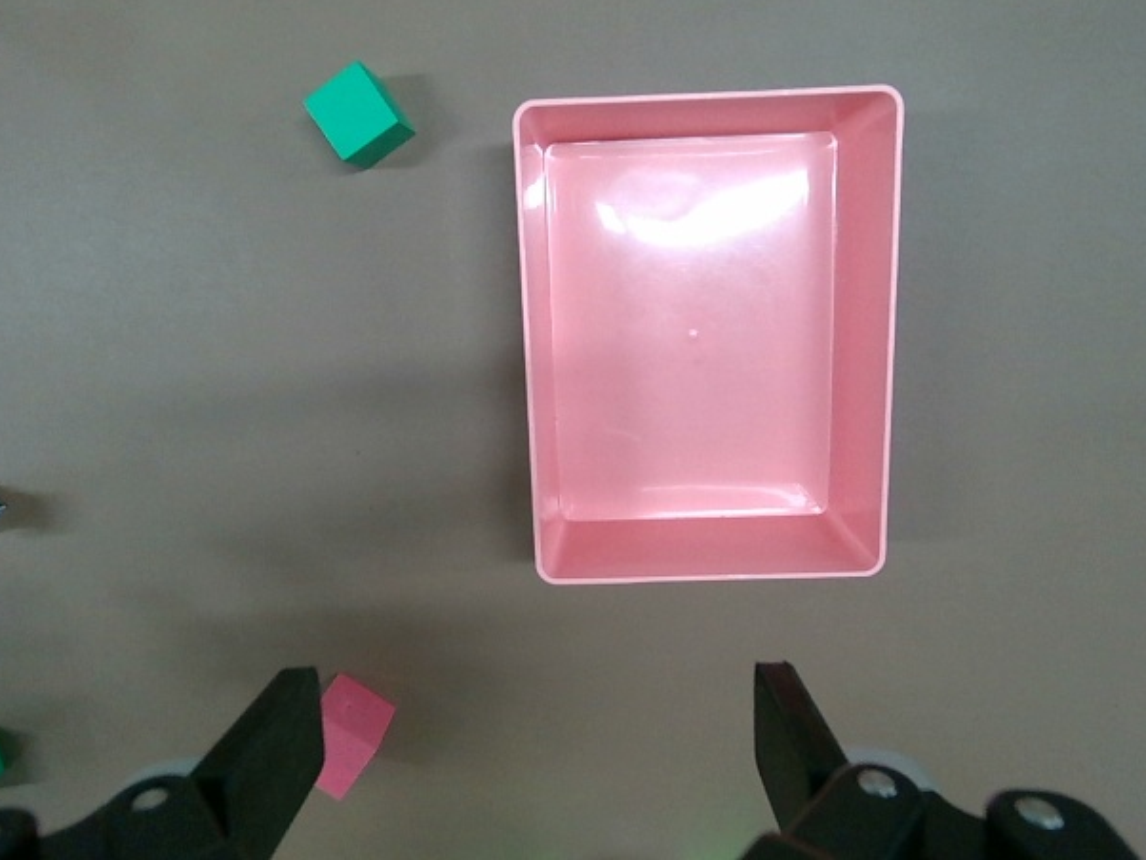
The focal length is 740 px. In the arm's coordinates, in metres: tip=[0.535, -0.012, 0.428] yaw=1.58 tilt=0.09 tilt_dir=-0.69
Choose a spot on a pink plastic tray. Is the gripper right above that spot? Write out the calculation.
Pink plastic tray: pixel (707, 99)
Spot straight below the gripper: (598, 383)
Offset right in the picture ≈ 0.073 m
Offset up in the picture ≈ 0.194 m
Picture right, in the arm's axes = (cos(yaw), sin(yaw)) = (cos(1.58), sin(1.58)) = (-0.009, 1.000)
Picture up, in the arm's axes = (-sin(yaw), cos(yaw)) = (-1.000, -0.009)
Move = offset right * picture right + offset up * picture up = 0.073 * (-0.009, 1.000) + 0.194 * (-1.000, -0.009) = (-0.195, 0.071) m
New position = tip + move = (0.535, -0.012) + (-0.195, 0.071) = (0.340, 0.059) m
Length of the move = sqrt((-0.195)^2 + 0.071^2) = 0.208 m
Lined up (within 0.02 m)? 0.208 >= 0.02, so no
